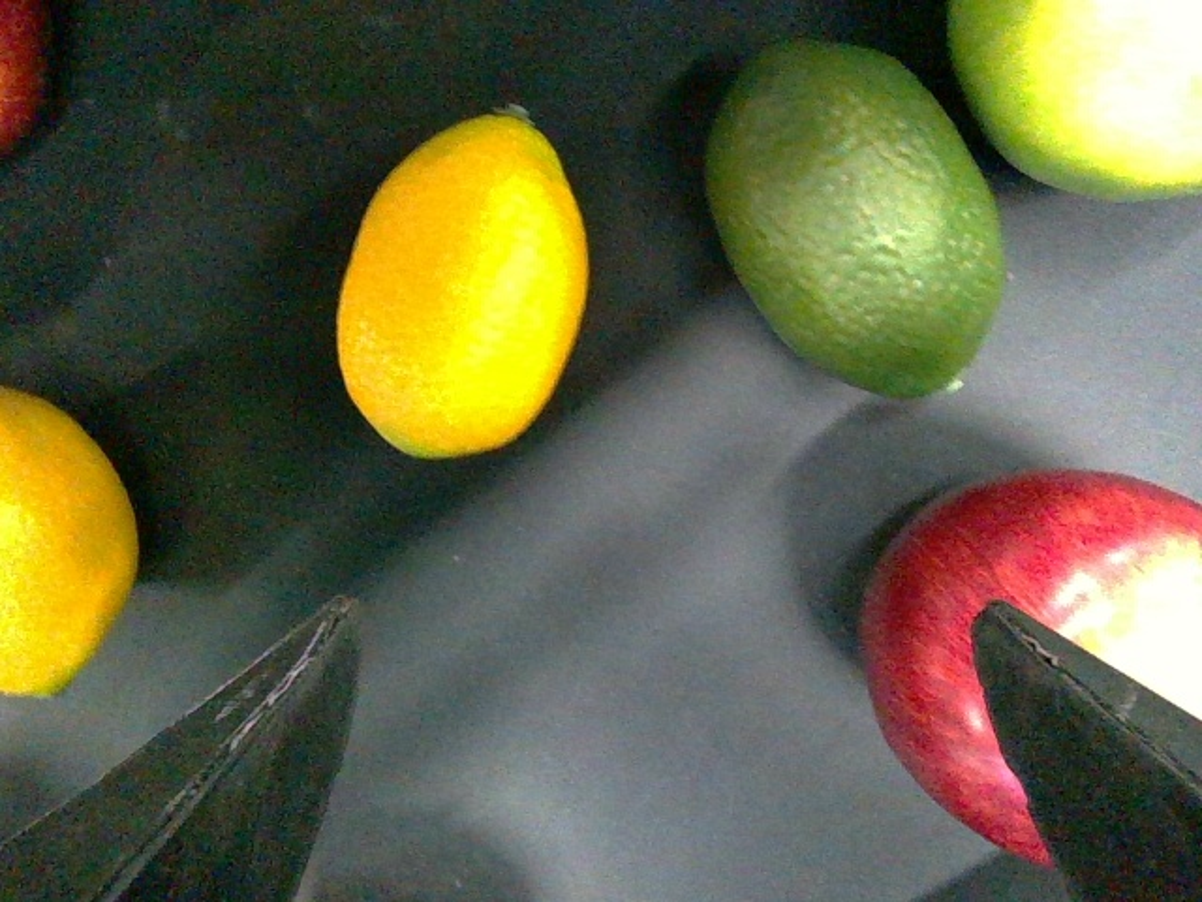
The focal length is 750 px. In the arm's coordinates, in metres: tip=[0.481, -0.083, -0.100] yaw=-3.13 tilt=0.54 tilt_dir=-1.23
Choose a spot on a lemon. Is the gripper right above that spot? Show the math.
Lemon: at (464, 282)
Going straight down, the gripper lands at: (703, 533)
Error right in the image ~ -0.050 m
Error up in the image ~ 0.059 m
Image right, in the arm's axes = (cos(yaw), sin(yaw)) = (cos(-3.13), sin(-3.13)) = (-1.000, -0.012)
Image up, in the arm's axes = (-sin(yaw), cos(yaw)) = (0.012, -1.000)
Move = error right * image right + error up * image up = -0.050 * (-1.000, -0.012) + 0.059 * (0.012, -1.000) = (0.051, -0.058) m
Goal = tip + move = (0.481, -0.083) + (0.051, -0.058) = (0.532, -0.141) m
Distance to move = sqrt(0.051**2 + (-0.058)**2) = 0.077 m
Lined up (within 0.02 m)? 0.077 >= 0.02, so no
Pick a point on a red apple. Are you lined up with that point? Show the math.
Red apple: at (943, 649)
Going straight down, the gripper lands at: (703, 533)
Error right in the image ~ 0.053 m
Error up in the image ~ -0.018 m
Image right, in the arm's axes = (cos(yaw), sin(yaw)) = (cos(-3.13), sin(-3.13)) = (-1.000, -0.012)
Image up, in the arm's axes = (-sin(yaw), cos(yaw)) = (0.012, -1.000)
Move = error right * image right + error up * image up = 0.053 * (-1.000, -0.012) + (-0.018) * (0.012, -1.000) = (-0.053, 0.017) m
Goal = tip + move = (0.481, -0.083) + (-0.053, 0.017) = (0.428, -0.066) m
Distance to move = sqrt((-0.053)**2 + 0.017**2) = 0.056 m
Lined up (within 0.02 m)? 0.056 >= 0.02, so no
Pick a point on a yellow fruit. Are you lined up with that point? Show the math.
Yellow fruit: at (57, 545)
Going straight down, the gripper lands at: (703, 533)
Error right in the image ~ -0.167 m
Error up in the image ~ -0.005 m
Image right, in the arm's axes = (cos(yaw), sin(yaw)) = (cos(-3.13), sin(-3.13)) = (-1.000, -0.012)
Image up, in the arm's axes = (-sin(yaw), cos(yaw)) = (0.012, -1.000)
Move = error right * image right + error up * image up = -0.167 * (-1.000, -0.012) + (-0.005) * (0.012, -1.000) = (0.167, 0.007) m
Goal = tip + move = (0.481, -0.083) + (0.167, 0.007) = (0.648, -0.076) m
Distance to move = sqrt(0.167**2 + 0.007**2) = 0.167 m
Lined up (within 0.02 m)? 0.167 >= 0.02, so no
